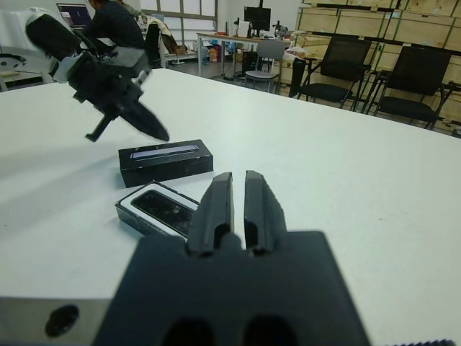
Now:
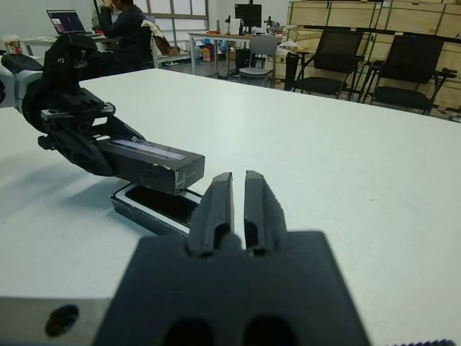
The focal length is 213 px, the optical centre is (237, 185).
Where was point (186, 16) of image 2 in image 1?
[195, 16]
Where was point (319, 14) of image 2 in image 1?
[328, 21]
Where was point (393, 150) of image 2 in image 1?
[400, 166]
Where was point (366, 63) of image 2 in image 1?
[373, 72]
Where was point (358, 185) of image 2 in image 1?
[364, 202]
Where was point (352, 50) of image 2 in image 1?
[359, 58]
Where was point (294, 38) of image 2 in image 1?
[302, 44]
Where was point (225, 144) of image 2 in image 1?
[231, 152]
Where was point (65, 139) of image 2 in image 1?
moved
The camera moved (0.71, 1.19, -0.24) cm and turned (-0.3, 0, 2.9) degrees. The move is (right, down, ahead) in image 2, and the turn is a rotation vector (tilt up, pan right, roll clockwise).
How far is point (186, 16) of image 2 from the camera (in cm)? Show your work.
Same point in image 1: (195, 16)
Lens distortion: small
Without the rotation = (195, 16) rotated by (0.3, 0, -2.9) degrees = (186, 17)
Shift in y = 17 - 16 = 1 px, too small to triangulate
Depth by eye ≈ 448.6 cm
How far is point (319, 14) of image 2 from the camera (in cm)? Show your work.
Same point in image 1: (328, 21)
Lens distortion: small
Without the rotation = (328, 21) rotated by (0.3, 0, -2.9) degrees = (320, 15)
Shift in x = 320 - 319 = 1 px, too small to triangulate
Depth by eye ≈ 265.1 cm
